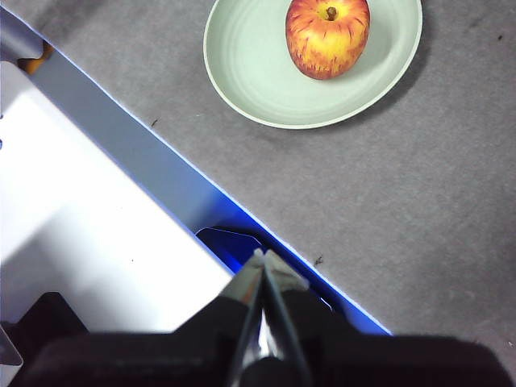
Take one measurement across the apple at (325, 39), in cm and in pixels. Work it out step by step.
Actual size ≈ 6.6 cm
Opposite edges: (286, 39), (367, 39)
Size in pixels = 367 - 286 = 81 px
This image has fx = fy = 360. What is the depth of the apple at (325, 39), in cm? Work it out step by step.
Distance from the camera = focal length · actual size / size in pixels = 360 · 6.6 / 81 = 29.3 cm
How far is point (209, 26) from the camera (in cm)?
36.9
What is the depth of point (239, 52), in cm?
38.0
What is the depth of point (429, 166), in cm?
30.5
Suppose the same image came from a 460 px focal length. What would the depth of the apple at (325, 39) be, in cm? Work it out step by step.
Distance from the camera = focal length · actual size / size in pixels = 460 · 6.6 / 81 = 37.5 cm
